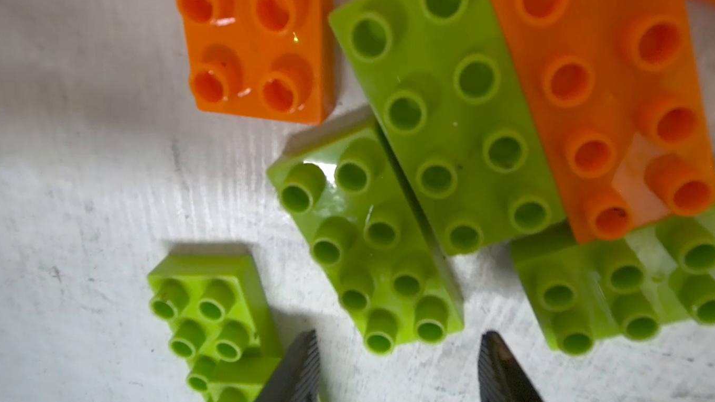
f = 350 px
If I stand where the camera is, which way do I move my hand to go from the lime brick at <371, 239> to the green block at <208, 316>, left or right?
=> Left.
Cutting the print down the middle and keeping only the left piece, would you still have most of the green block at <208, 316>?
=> Yes.
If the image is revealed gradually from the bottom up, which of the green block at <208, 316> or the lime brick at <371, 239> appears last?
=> The lime brick.
